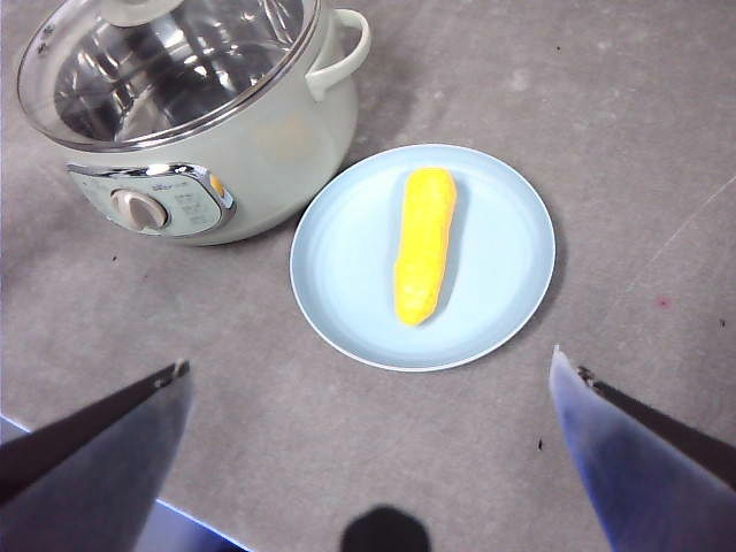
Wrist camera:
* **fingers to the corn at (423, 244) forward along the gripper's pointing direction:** 24.2 centimeters.
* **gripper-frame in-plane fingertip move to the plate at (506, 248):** Right by 10.0 centimeters / down by 5.3 centimeters.
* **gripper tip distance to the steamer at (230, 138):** 26.3 centimeters.
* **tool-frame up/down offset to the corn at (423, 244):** Down by 4.3 centimeters.
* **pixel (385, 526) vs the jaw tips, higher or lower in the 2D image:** Lower.
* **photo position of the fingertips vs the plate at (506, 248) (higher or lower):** Lower.
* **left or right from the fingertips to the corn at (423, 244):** Right.
